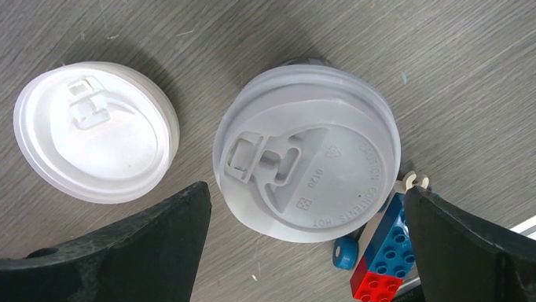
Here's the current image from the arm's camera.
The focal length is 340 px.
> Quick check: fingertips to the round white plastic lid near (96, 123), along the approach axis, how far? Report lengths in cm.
7
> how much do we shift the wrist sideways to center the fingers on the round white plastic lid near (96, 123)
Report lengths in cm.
14 left
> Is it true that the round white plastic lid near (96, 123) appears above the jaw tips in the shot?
yes
